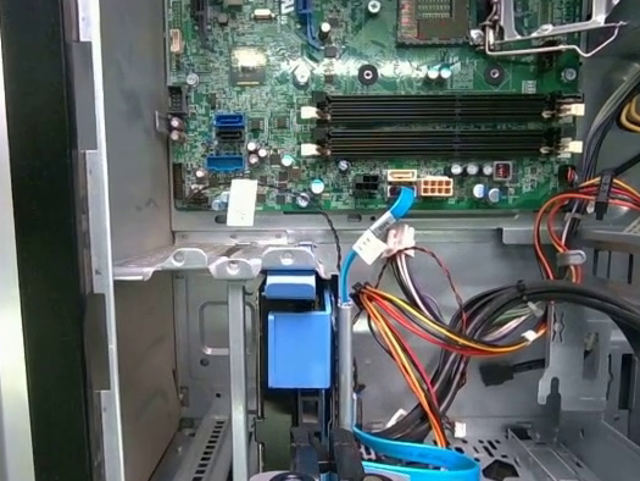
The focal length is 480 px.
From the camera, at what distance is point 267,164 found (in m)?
0.295

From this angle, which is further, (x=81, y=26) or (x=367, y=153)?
(x=367, y=153)

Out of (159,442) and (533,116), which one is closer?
(159,442)

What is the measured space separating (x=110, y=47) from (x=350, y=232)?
16.9cm

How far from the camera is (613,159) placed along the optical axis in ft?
1.021

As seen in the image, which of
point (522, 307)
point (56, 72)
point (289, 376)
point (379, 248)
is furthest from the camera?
point (522, 307)

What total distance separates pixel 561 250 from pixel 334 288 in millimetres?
177

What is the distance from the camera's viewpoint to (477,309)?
27.3 cm

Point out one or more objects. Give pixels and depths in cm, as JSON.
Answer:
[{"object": "disk", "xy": [299, 343], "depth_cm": 16.1}]

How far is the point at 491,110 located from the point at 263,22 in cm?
14.5

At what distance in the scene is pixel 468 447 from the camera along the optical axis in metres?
0.308

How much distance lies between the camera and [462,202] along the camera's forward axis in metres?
0.301

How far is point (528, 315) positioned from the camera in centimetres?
27.8

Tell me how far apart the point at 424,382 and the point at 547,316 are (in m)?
0.078

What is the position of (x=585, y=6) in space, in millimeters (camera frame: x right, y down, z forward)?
(149, -131, 284)

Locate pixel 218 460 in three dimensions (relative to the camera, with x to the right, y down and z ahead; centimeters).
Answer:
(-5.4, 11.8, 25.1)

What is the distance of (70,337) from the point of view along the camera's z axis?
0.143 m

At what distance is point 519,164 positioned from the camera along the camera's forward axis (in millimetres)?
300
